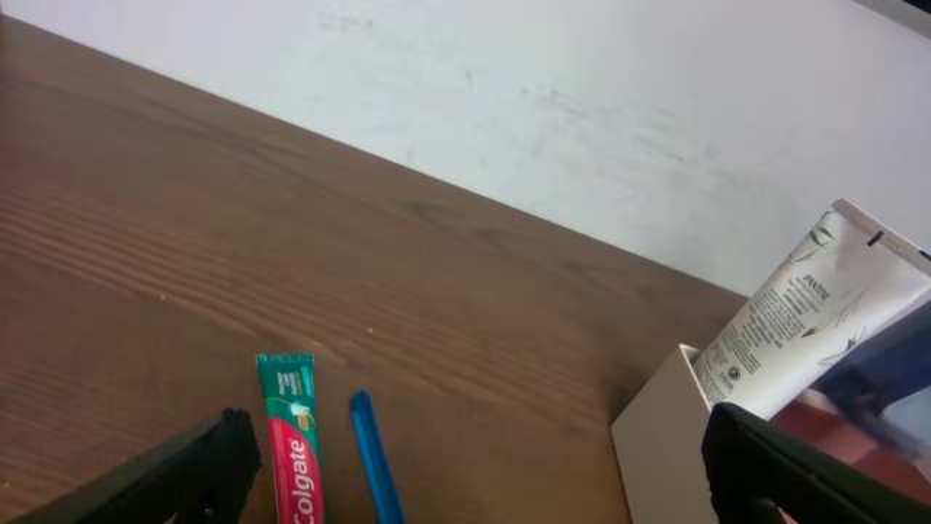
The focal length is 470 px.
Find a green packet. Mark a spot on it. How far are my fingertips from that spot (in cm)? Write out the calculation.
Where the fingertips would meet: pixel (464, 430), depth: about 9.5 cm
Green packet: pixel (285, 370), depth: about 28.3 cm
Ahead = object depth - fingertip depth = 28.3 - 9.5 = 18.8 cm
Right of the fingertips: about -10.9 cm
Down from the fingertips: about 3.0 cm
Total distance = sqrt(ahead^2 + right^2 + down^2) = sqrt(18.8^2 + (-10.9)^2 + 3.0^2) = 21.9 cm
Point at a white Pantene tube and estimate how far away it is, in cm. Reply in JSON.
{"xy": [854, 274], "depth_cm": 24.0}
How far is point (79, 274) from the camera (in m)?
0.30
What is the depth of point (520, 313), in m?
0.44
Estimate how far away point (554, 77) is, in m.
0.55
